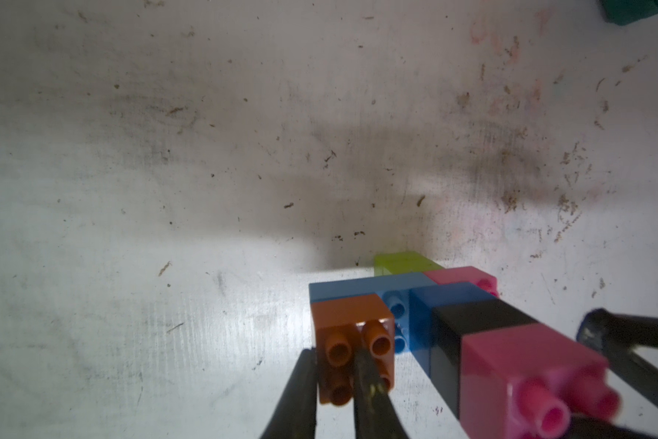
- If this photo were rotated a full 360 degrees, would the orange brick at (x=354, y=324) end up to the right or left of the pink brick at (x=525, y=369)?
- left
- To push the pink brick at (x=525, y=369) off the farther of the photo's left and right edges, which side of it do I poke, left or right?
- right
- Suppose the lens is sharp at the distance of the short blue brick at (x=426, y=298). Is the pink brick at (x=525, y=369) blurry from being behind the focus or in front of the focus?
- in front of the focus
